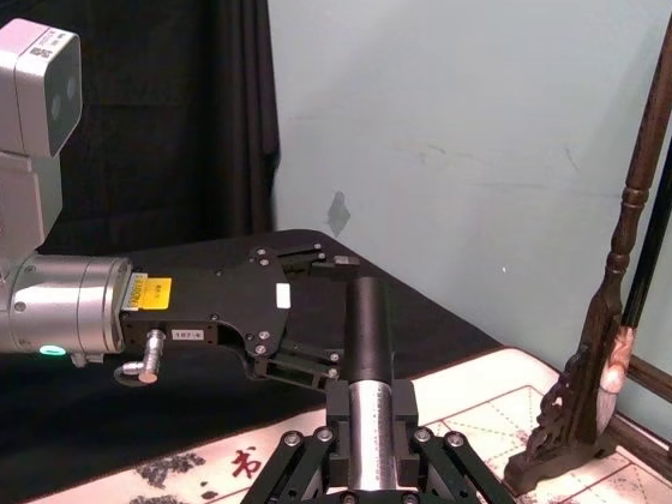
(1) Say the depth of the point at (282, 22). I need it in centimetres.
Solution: Approximately 74.4 cm.
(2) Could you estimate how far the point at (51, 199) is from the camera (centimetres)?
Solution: Approximately 22.2 cm.
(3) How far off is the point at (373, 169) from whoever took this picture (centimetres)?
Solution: Approximately 63.0 cm.
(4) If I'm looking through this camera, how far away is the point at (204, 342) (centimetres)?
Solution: Approximately 27.4 cm.
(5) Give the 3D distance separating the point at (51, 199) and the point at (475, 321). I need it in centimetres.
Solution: Approximately 43.2 cm.
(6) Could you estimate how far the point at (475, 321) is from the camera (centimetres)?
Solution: Approximately 52.6 cm.
